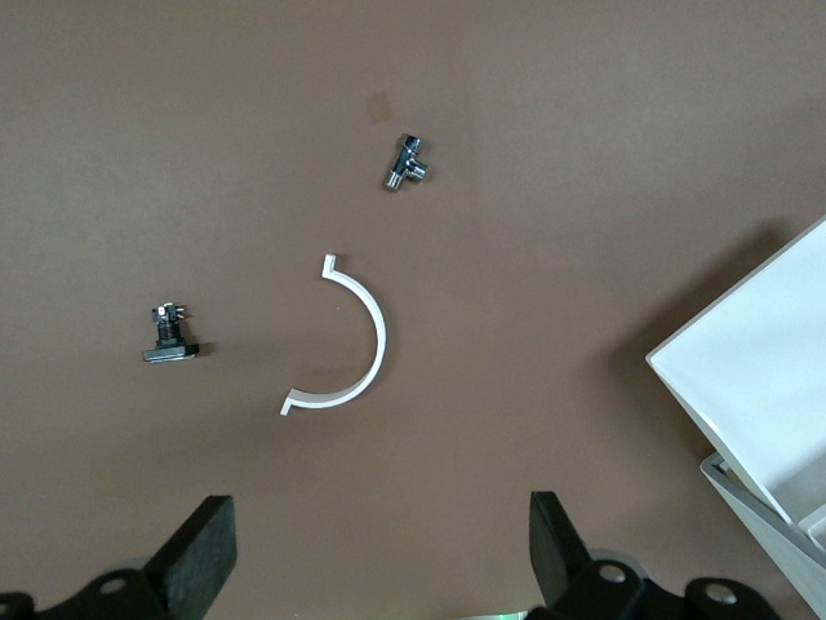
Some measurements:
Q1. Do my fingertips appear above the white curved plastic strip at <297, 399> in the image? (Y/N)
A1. N.

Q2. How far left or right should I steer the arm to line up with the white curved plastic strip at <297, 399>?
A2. 12.9 cm to the left, roughly.

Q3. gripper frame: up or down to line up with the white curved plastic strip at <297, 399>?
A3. Shift down.

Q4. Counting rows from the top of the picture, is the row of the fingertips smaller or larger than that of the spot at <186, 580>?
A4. The row number is smaller for the fingertips.

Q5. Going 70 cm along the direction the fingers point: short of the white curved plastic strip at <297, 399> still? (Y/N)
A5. N

